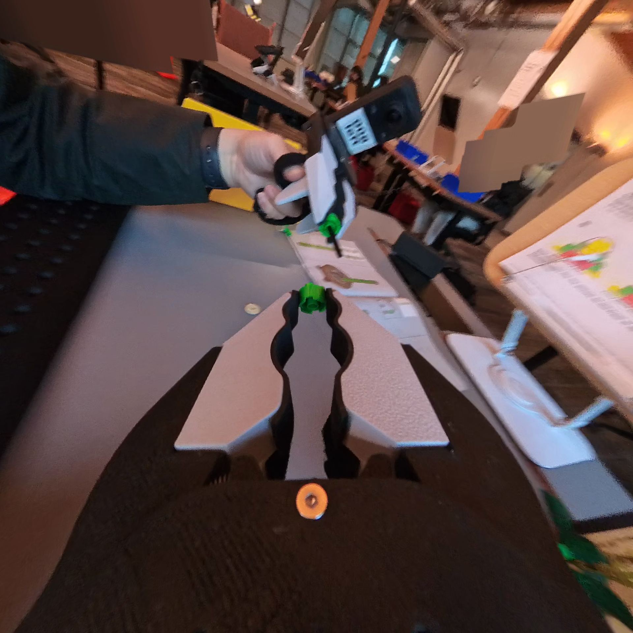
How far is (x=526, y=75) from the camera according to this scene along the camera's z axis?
2602mm

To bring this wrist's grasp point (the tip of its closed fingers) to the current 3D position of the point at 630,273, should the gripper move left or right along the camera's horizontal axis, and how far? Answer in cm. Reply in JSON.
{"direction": "right", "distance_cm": 36.4}

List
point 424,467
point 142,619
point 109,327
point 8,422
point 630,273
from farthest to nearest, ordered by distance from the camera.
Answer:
point 630,273
point 109,327
point 8,422
point 424,467
point 142,619

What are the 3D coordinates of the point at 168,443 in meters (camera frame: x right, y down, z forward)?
(-0.036, 0.031, 0.064)

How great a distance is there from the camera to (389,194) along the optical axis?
309.6 cm

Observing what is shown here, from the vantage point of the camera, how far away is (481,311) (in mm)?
2528

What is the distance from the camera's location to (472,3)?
4.439 meters

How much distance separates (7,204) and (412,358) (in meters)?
0.416

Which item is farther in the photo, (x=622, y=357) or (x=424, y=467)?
(x=622, y=357)

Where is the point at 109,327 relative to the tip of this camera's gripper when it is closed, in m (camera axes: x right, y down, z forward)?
(-0.192, 0.023, 0.095)

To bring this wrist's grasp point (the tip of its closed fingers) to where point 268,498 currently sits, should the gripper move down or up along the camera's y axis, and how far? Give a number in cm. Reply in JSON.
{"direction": "down", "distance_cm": 4.8}

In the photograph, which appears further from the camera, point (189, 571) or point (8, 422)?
point (8, 422)

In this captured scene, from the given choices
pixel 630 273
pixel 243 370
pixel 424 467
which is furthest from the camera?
pixel 630 273

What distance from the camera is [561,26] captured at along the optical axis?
2.387m

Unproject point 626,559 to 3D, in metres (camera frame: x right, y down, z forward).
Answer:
(0.240, 0.188, 0.205)

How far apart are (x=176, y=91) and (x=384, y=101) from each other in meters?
4.562

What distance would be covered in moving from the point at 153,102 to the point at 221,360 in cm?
36.4

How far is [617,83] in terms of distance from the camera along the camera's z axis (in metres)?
4.511

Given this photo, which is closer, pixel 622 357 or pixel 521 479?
pixel 521 479

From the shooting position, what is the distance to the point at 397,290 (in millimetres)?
535

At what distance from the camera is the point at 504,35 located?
189.54 inches

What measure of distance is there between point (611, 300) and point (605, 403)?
0.123 m

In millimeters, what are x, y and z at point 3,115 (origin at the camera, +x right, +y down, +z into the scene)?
(-291, -187, 247)

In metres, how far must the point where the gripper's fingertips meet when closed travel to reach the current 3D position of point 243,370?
0.078

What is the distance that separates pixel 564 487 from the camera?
33.6 centimetres

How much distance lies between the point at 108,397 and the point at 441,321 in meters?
0.516

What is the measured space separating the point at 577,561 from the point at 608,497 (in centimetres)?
25.6
